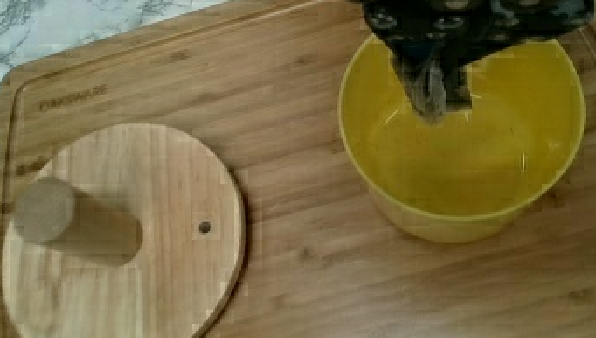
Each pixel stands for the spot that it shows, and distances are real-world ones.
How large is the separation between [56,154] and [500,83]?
26.5 centimetres

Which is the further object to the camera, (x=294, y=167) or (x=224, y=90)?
(x=224, y=90)

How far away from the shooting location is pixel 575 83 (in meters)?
0.225

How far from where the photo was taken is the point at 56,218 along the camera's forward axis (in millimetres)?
250

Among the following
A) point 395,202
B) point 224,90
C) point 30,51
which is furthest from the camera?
point 30,51

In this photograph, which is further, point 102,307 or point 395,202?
point 102,307

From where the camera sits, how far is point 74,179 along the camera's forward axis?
331mm

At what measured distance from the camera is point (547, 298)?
27.6 centimetres

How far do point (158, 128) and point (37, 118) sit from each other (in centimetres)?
10.9

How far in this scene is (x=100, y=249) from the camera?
10.97 inches

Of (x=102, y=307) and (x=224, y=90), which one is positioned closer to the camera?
(x=102, y=307)

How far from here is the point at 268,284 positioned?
1.016ft

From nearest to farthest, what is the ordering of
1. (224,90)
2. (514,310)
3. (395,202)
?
(395,202) → (514,310) → (224,90)

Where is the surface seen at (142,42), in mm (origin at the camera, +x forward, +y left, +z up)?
(387, 109, 88)

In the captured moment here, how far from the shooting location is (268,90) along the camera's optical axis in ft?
1.158

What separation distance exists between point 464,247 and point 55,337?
0.227 metres

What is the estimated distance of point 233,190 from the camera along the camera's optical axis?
0.310m

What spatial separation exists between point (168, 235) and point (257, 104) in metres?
0.102

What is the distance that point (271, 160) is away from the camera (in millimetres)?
335

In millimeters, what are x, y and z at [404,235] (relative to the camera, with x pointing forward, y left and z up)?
(302, -60, -38)

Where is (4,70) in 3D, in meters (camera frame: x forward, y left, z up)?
(0.429, 0.224, 0.075)

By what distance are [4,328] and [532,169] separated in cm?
32.0
